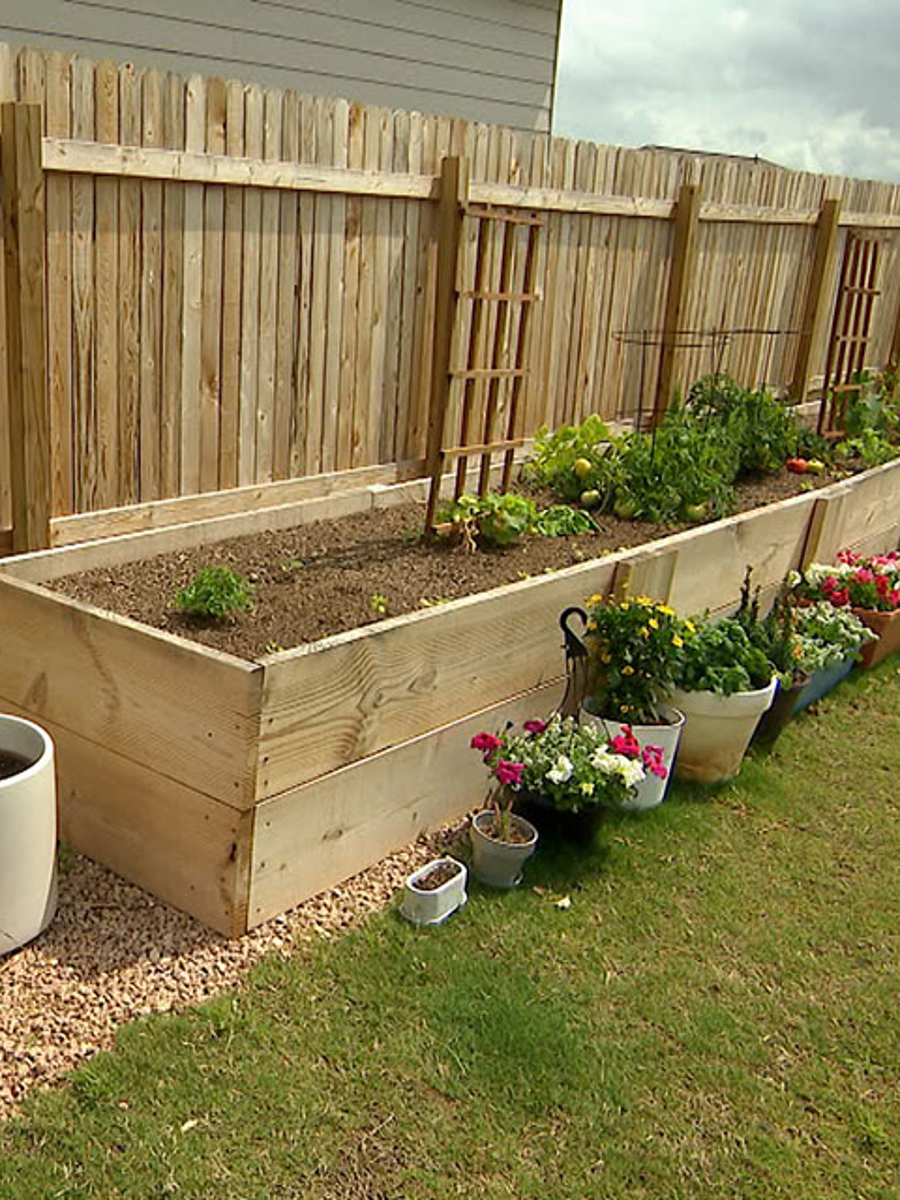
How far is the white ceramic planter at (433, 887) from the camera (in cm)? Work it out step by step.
Edge pixels: (434, 859), (434, 926)
Real span ~ 18.2 cm
Apparent span = 926 - 859 = 67 px
Focal length ~ 1160 px
Distance from the camera = focal length * real span / apparent span = 1160 * 18.2 / 67 = 315.1 cm
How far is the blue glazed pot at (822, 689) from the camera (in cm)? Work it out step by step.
Edge pixels: (795, 705), (856, 662)
Real span ~ 31.3 cm
Apparent span = sqrt((856 - 795)**2 + (705 - 662)**2) = 75 px
Distance from the camera = focal length * real span / apparent span = 1160 * 31.3 / 75 = 484.1 cm
